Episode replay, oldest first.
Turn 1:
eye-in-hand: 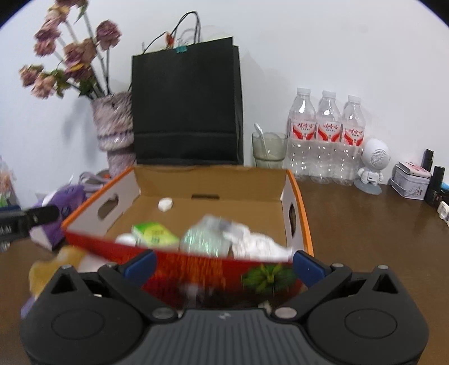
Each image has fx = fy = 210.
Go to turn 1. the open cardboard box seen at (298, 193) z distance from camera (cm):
28.6
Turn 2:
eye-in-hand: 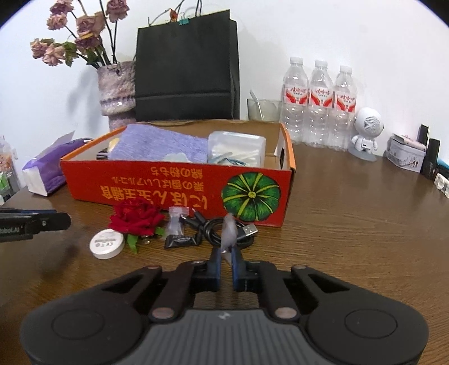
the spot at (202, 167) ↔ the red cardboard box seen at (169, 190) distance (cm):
5.1
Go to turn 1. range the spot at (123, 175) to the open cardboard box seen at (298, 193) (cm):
32.5
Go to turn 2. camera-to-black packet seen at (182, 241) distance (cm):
19.8
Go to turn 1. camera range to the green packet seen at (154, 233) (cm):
28.2
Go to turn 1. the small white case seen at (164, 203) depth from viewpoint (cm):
39.3
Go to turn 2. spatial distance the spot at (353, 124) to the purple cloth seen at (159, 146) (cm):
45.2
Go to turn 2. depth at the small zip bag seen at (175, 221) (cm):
21.5
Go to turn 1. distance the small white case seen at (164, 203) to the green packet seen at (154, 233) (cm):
11.9
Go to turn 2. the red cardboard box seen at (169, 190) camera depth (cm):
22.1
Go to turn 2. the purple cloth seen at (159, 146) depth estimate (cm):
29.5
